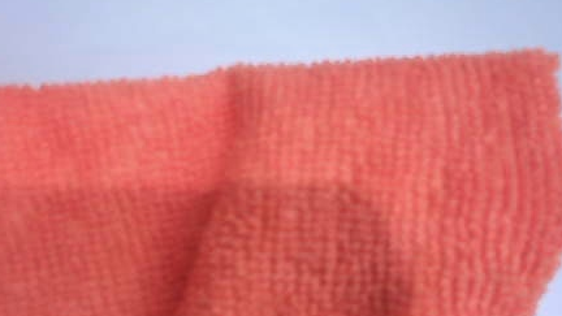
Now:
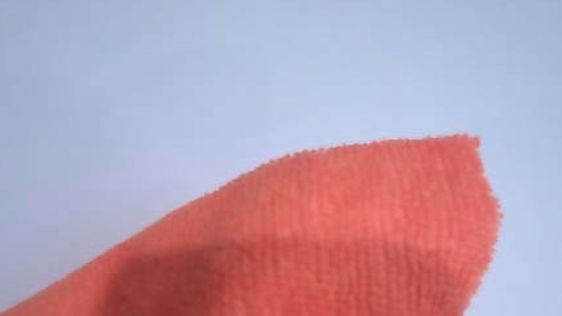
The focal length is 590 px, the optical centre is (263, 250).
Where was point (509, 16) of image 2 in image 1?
out of view
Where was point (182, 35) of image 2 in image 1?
out of view
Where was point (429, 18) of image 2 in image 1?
out of view
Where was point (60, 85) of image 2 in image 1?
out of view
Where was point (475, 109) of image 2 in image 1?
out of view
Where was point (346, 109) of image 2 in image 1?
out of view
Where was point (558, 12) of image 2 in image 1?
out of view
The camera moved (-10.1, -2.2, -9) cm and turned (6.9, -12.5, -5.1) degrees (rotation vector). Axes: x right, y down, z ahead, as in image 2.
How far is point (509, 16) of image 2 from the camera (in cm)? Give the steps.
Same point in image 1: out of view, so can't triangulate
Estimated depth ≈ 25.1 cm
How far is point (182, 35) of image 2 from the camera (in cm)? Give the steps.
Same point in image 1: out of view, so can't triangulate
Estimated depth ≈ 25.1 cm
